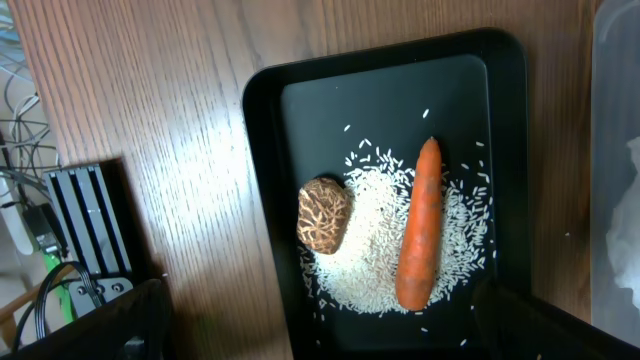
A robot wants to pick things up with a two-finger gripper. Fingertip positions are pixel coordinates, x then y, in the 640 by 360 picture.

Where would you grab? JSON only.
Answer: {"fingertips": [[391, 219], [452, 228]]}

